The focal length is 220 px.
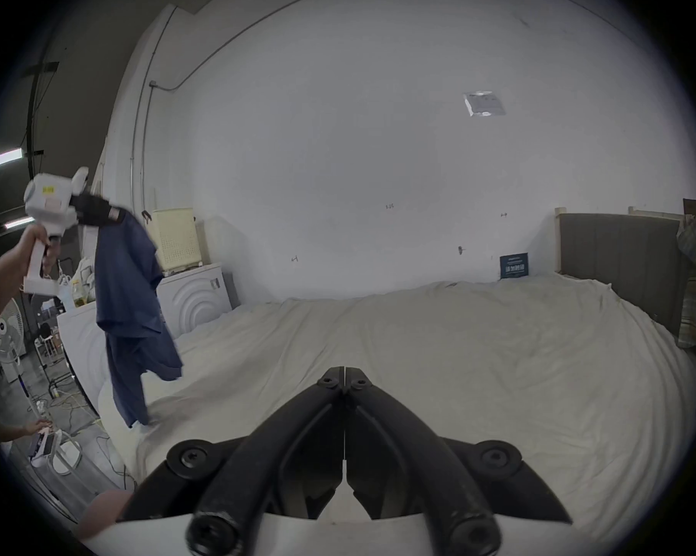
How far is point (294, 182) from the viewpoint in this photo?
48.90 inches

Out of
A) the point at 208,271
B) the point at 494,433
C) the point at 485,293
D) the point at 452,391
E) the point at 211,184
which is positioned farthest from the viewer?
the point at 211,184

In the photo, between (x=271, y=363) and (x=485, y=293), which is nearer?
(x=271, y=363)

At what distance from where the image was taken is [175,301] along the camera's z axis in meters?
1.049

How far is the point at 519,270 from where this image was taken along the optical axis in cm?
95.5

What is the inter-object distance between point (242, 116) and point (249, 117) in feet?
0.305

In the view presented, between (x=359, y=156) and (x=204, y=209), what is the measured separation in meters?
1.394

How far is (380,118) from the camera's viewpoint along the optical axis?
994 mm

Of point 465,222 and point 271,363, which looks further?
point 465,222

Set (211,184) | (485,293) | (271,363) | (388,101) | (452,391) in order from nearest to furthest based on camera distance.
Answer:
(452,391)
(271,363)
(485,293)
(388,101)
(211,184)

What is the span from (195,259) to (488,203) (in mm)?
2024

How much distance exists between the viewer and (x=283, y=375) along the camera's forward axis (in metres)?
0.544

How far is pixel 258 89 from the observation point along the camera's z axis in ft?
3.716

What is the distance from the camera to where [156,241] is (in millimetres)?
1159

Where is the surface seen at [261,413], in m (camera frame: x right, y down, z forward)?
(-0.194, 0.306, 0.406)

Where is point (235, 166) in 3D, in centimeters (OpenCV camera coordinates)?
(-83.8, -83.5, 135.2)

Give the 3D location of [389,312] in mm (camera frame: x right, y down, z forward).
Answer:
(165, 139, 857)

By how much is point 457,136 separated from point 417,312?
0.935 meters

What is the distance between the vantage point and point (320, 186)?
1201 mm

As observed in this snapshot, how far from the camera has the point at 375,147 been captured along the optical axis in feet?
3.441

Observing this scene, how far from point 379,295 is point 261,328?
1.996 ft

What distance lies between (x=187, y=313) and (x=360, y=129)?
152.3cm

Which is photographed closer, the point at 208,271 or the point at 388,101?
the point at 388,101
